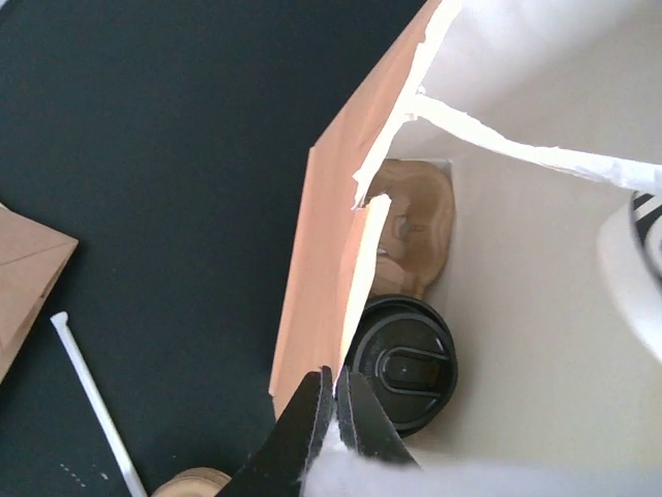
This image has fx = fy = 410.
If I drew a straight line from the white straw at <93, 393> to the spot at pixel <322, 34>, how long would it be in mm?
Around 420 mm, point to point.

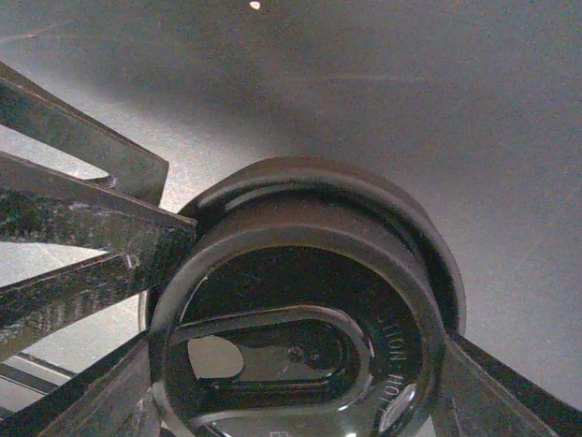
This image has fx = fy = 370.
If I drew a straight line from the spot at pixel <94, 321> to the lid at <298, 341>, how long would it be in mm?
Around 166 mm, point to point.

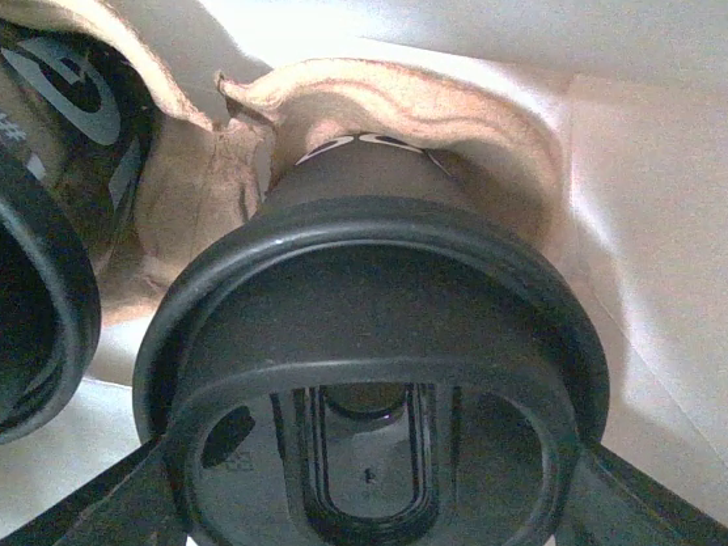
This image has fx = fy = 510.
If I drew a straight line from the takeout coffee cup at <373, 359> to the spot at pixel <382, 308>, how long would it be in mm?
Around 10 mm, point to point.

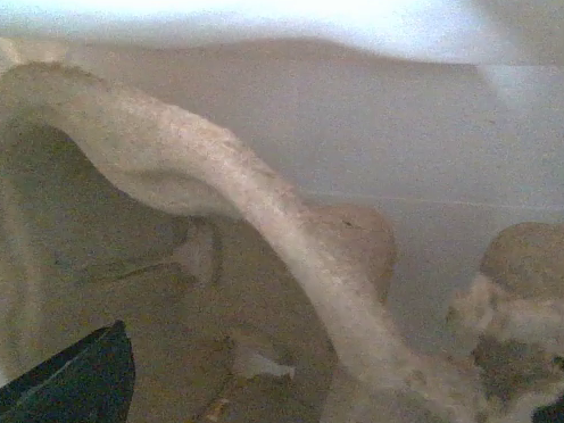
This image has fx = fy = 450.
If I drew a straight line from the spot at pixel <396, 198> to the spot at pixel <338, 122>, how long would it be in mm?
Around 29 mm, point to point.

